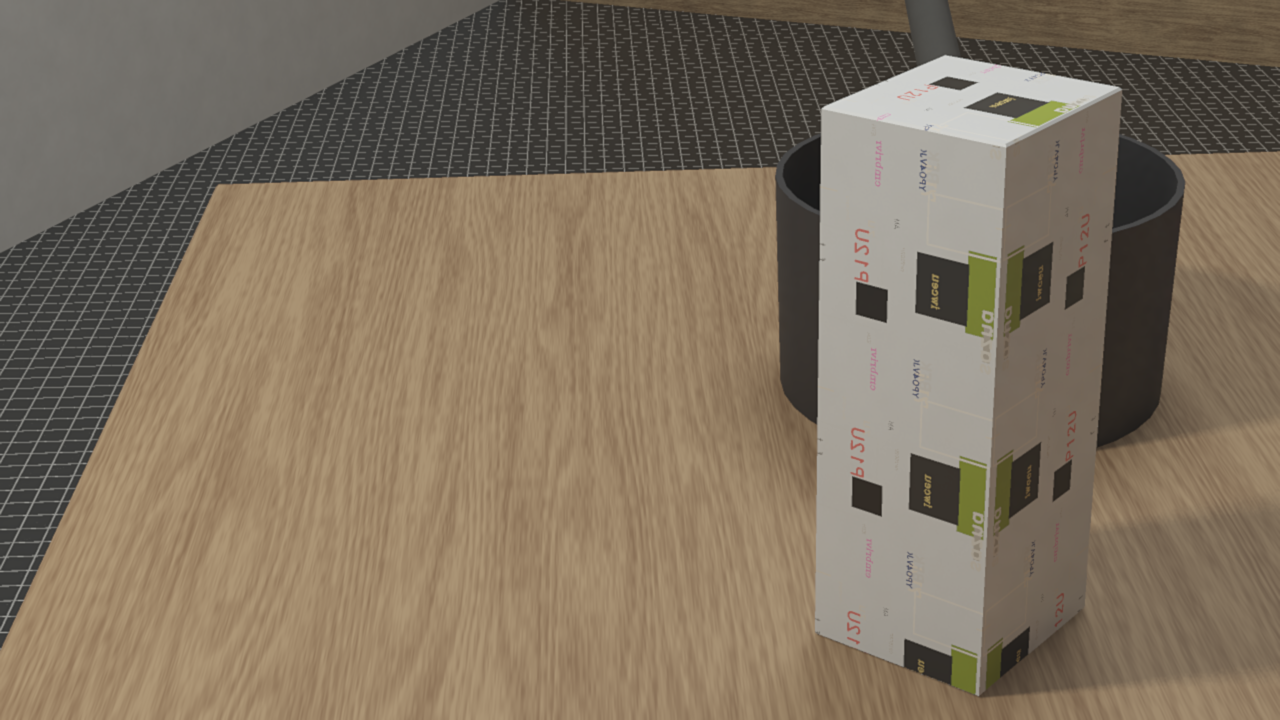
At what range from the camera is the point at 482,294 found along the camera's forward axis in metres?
1.029

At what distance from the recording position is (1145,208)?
3.017 ft

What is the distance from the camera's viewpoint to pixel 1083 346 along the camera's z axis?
0.693 m

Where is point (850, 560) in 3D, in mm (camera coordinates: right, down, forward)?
(71, 68, 712)

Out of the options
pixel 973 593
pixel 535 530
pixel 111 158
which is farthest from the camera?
pixel 111 158

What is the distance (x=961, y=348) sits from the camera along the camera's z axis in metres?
0.653

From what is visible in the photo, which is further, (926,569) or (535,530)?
(535,530)

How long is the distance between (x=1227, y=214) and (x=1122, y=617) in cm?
42.7

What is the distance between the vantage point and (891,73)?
4312mm

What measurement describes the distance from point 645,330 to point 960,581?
0.327m

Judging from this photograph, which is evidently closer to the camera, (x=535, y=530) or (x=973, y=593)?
(x=973, y=593)

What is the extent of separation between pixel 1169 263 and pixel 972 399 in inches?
9.35

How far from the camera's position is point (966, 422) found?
662 mm

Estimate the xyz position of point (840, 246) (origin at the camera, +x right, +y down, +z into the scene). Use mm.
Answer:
(64, -36, 671)

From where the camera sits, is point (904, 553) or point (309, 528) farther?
point (309, 528)

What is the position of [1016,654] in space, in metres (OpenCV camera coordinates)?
(0.127, 0.099, 0.711)

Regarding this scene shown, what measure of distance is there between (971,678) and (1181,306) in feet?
1.177

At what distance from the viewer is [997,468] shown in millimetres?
666

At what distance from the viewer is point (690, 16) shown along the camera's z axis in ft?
15.617

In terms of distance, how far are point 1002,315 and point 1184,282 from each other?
411 millimetres

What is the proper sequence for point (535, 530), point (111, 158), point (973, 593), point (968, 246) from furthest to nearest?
point (111, 158), point (535, 530), point (973, 593), point (968, 246)

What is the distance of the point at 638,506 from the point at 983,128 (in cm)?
25.2

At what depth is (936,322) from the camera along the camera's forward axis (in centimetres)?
65.6
